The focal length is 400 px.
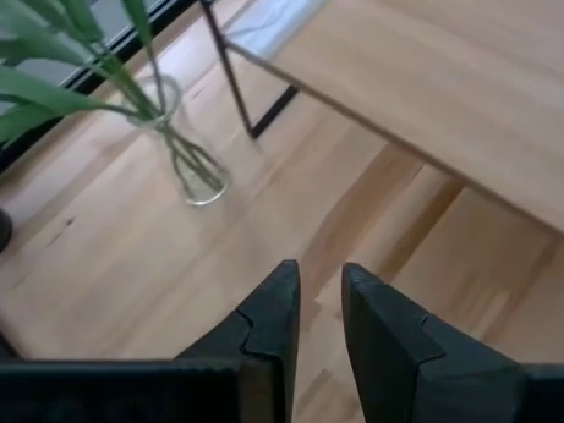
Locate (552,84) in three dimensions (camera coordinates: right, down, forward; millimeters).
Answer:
(178, -83, 256)

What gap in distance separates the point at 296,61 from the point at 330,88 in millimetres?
34

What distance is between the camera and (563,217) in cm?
22.4

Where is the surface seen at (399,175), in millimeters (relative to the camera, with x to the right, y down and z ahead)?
(120, -37, 403)

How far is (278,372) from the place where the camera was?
61 mm

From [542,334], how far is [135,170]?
42.8 cm

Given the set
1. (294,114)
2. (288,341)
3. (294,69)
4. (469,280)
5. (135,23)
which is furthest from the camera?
(294,114)

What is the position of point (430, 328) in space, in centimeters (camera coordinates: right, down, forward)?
(2.6, 2.0, 6.9)

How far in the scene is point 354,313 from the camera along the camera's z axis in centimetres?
8.9

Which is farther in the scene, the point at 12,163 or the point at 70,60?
the point at 12,163

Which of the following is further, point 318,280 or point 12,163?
point 12,163

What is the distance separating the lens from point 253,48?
292 millimetres

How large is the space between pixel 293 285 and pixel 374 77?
223mm

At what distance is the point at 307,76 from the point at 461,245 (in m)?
0.22

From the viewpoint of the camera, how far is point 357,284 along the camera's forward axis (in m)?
0.09

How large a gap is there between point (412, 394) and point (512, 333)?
342mm

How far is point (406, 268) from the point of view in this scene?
368 mm

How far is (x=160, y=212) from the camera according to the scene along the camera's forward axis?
0.42 meters

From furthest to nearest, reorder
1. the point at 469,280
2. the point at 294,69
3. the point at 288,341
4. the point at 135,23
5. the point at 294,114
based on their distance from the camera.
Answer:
the point at 294,114, the point at 469,280, the point at 294,69, the point at 135,23, the point at 288,341

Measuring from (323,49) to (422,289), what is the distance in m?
0.23

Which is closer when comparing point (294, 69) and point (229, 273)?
point (294, 69)

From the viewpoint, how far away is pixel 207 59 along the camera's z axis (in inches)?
18.98

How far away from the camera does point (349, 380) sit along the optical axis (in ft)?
1.11
